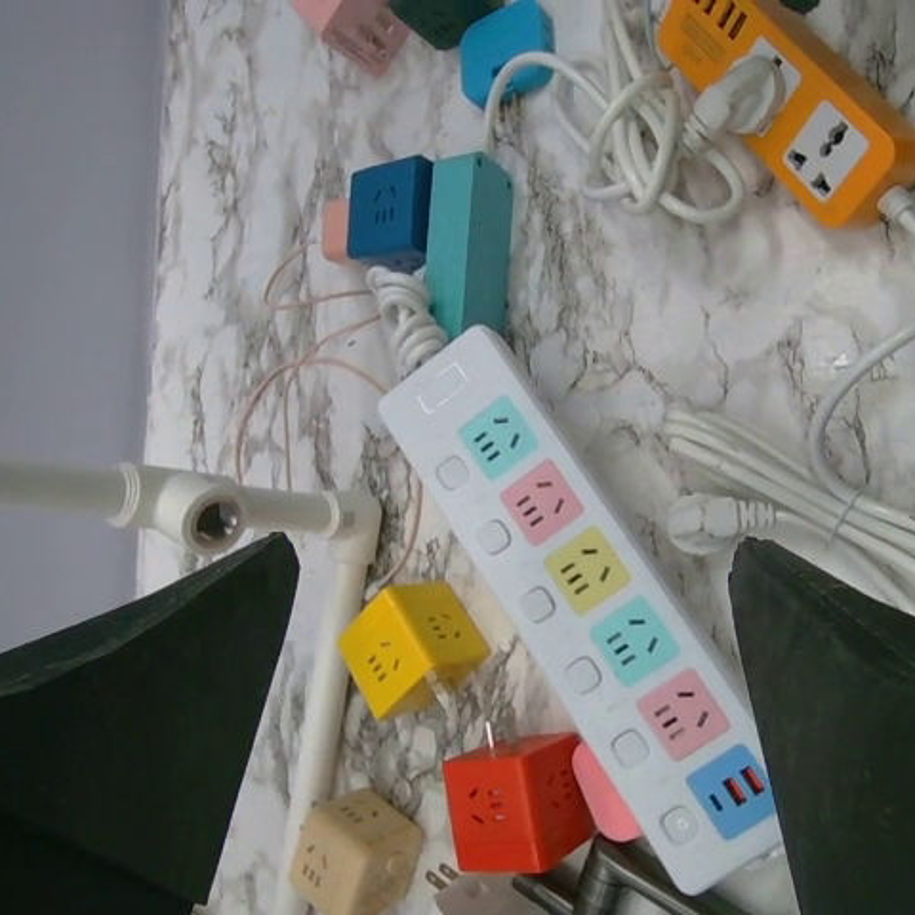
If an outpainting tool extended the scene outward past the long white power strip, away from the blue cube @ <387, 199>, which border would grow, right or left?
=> Right
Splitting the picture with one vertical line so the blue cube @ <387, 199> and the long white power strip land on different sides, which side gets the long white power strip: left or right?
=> Right
